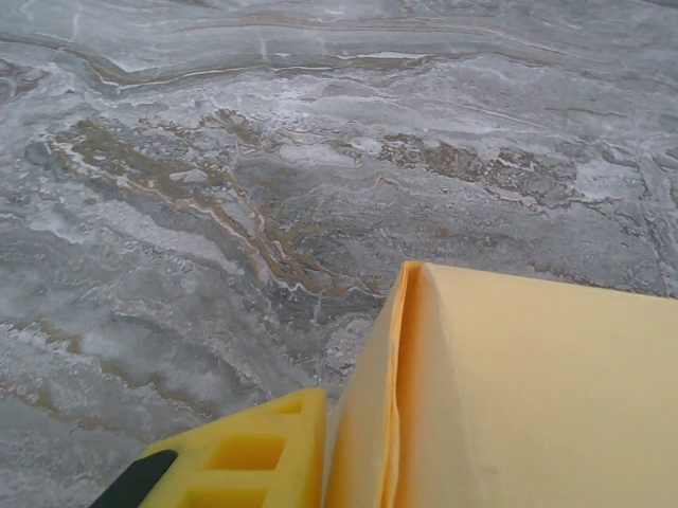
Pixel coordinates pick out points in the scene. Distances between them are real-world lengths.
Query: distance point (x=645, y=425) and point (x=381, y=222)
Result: The distance is about 5.6 in.
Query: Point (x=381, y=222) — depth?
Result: About 7.9 in from the camera.
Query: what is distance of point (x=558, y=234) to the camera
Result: Looks like 8.5 in.
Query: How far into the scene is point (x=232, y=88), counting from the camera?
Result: It's 9.2 in away.
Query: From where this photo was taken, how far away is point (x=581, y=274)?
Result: 8.0 in.
